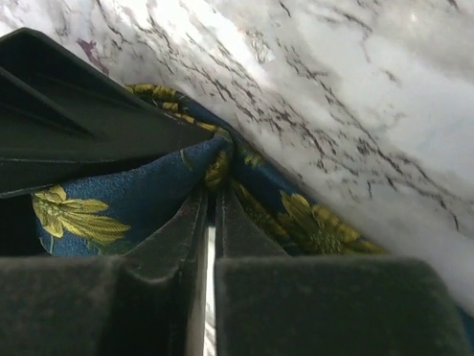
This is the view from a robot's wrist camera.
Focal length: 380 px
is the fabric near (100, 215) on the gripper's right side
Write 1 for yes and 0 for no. 0
